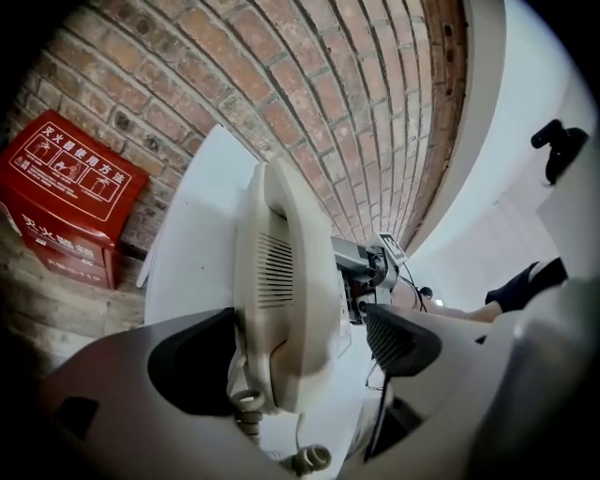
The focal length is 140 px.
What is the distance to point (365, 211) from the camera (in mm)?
636

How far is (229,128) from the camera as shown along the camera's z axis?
0.231m

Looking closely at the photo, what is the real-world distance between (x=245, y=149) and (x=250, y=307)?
321 millimetres

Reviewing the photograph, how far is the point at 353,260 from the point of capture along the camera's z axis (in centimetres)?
15.9

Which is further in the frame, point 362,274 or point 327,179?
point 327,179

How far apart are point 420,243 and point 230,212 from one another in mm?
1476

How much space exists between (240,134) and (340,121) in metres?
0.231

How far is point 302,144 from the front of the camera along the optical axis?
1.015ft

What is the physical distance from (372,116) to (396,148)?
159 mm

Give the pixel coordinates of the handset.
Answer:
[313, 291]

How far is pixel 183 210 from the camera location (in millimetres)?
102

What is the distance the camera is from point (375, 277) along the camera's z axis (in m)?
0.173

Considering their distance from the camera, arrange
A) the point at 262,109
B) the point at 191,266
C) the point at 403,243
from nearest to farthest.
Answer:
the point at 191,266 → the point at 262,109 → the point at 403,243

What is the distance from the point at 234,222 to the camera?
0.159 meters

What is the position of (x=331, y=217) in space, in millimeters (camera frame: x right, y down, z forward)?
(128, -91, 603)

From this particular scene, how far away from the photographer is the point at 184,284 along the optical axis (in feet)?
0.269

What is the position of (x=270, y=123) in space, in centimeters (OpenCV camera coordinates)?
(-6.6, -24.3, 24.8)

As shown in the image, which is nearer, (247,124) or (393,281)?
(393,281)
